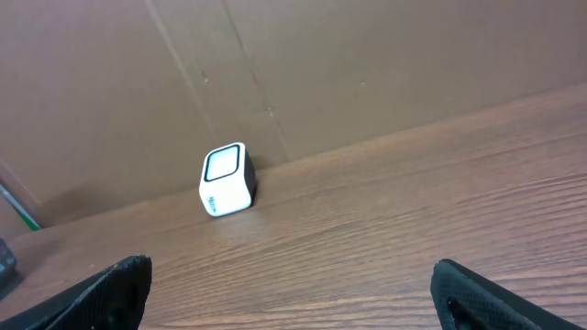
Q: how far in front of the tool tip is the scanner, along the approach
[millimetres]
A: 393 millimeters
Q: Would you say the scanner is left or right of the gripper?
A: left
